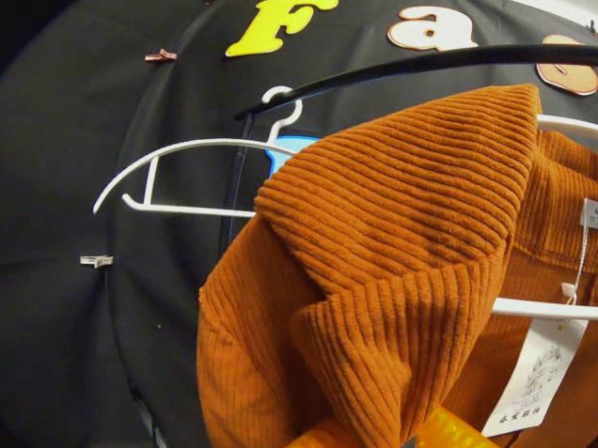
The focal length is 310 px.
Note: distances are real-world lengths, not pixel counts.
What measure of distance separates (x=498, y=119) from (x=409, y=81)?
0.681m

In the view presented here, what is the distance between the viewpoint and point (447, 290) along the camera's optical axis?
6.6 centimetres

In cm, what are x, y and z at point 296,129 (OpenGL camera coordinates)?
(-1.8, 26.3, -71.0)

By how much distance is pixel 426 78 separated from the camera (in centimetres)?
60.5

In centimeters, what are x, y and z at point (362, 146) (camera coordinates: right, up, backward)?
(1.8, 2.8, -8.9)

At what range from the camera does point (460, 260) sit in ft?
0.218

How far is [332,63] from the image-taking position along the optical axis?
0.697m

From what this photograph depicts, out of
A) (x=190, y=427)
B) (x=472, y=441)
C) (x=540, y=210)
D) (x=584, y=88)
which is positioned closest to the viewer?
(x=472, y=441)

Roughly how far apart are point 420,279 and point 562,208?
0.095 meters

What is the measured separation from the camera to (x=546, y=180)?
0.098 meters

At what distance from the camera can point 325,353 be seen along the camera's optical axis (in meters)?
0.074

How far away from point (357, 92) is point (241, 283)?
0.694m

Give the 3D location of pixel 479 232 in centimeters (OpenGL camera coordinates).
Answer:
(4.5, -0.2, -6.5)

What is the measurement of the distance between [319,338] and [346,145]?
0.216ft

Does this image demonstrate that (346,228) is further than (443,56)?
No

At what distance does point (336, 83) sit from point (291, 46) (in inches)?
25.24

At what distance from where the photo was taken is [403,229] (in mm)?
75

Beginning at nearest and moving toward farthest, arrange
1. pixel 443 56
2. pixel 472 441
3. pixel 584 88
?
1. pixel 472 441
2. pixel 443 56
3. pixel 584 88

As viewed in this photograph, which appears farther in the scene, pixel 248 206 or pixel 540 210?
pixel 248 206

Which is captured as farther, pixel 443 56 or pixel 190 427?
pixel 190 427

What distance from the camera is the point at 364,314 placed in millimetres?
71

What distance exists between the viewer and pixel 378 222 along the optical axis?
78mm

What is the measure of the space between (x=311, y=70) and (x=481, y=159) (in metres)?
0.782
